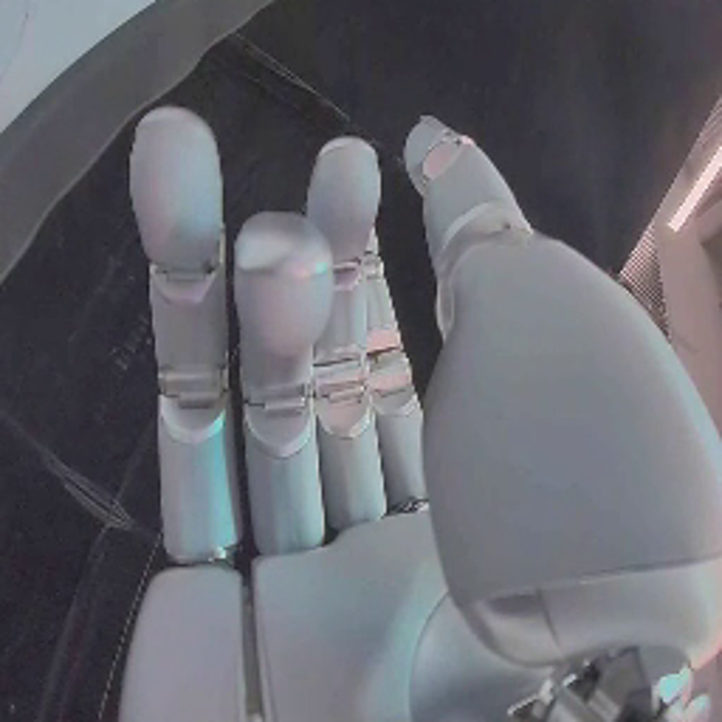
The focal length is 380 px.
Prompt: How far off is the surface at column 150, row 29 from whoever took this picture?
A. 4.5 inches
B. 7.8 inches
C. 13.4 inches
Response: B

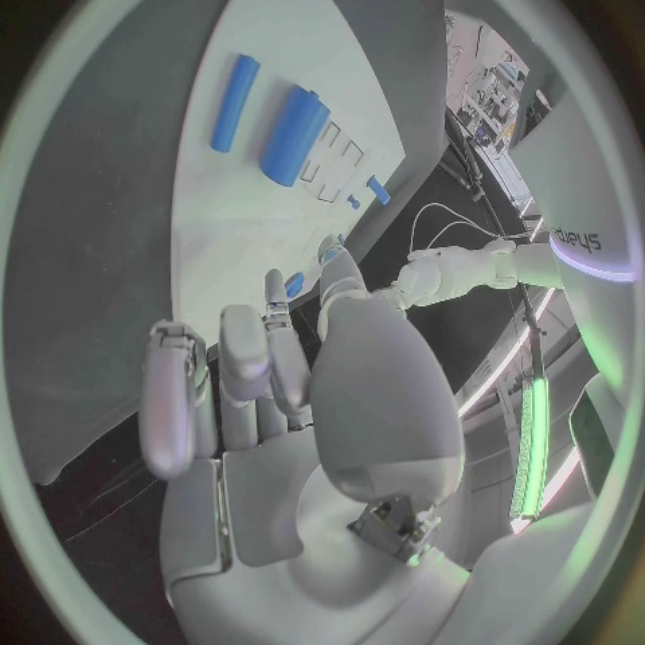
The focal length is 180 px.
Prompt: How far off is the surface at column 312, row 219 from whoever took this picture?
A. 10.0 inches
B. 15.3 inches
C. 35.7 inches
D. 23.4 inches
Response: A

